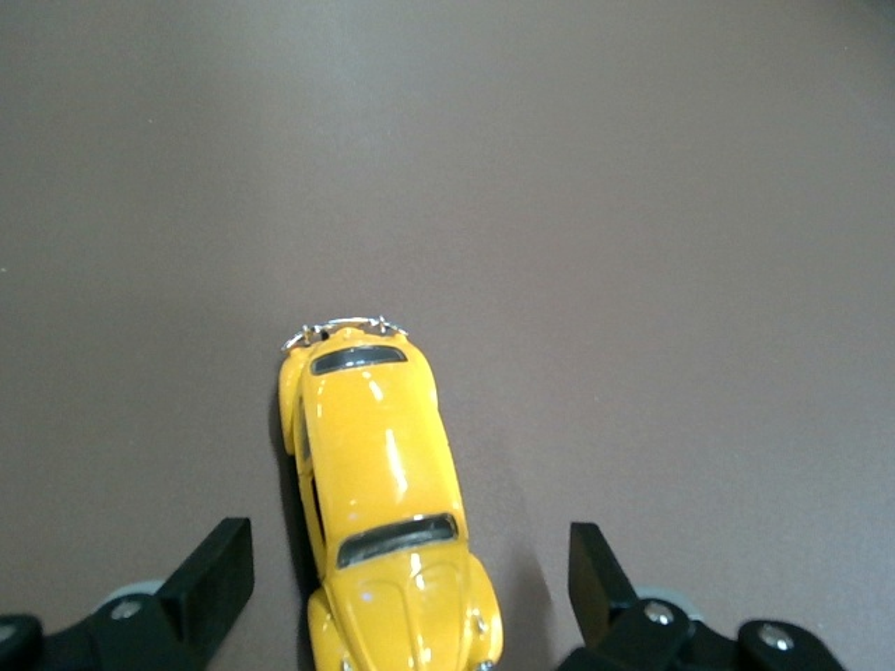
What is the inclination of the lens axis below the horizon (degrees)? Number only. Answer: 59
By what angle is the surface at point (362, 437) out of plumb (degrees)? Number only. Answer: 85
